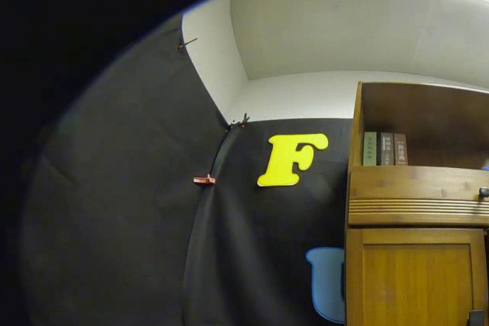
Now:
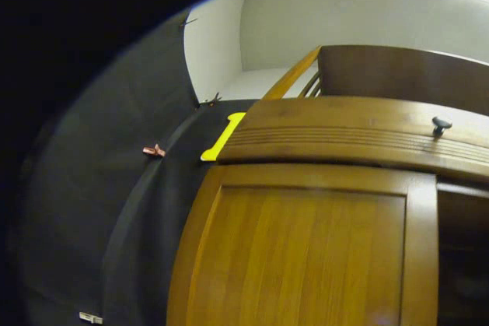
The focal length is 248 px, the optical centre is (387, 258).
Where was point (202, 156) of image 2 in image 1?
[259, 182]
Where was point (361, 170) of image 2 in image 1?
[447, 231]
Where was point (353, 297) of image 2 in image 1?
[454, 297]
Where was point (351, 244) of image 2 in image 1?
[449, 273]
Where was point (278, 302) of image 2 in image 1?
[420, 304]
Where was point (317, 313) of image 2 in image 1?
[439, 307]
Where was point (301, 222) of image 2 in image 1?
[423, 264]
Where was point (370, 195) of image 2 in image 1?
[454, 246]
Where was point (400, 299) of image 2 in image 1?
[474, 296]
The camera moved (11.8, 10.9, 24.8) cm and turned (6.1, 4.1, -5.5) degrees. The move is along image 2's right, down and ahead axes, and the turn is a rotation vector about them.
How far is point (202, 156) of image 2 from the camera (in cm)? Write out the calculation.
Match in image 1: (259, 182)
Lens distortion: too large to triangulate
Estimated depth ≈ 68.0 cm
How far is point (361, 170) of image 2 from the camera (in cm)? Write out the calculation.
Match in image 1: (447, 231)
Lens distortion: too large to triangulate
Estimated depth ≈ 25.4 cm
